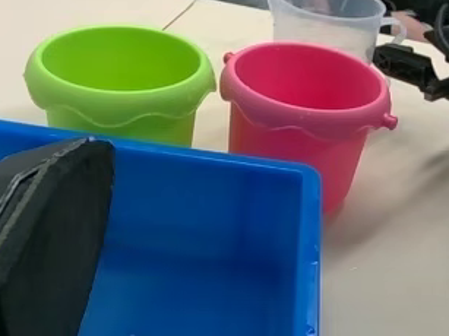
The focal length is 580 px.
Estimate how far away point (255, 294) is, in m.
0.305
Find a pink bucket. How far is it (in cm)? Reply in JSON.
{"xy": [322, 119], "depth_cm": 32.9}
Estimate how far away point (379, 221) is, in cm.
39.6
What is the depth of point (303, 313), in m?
0.219
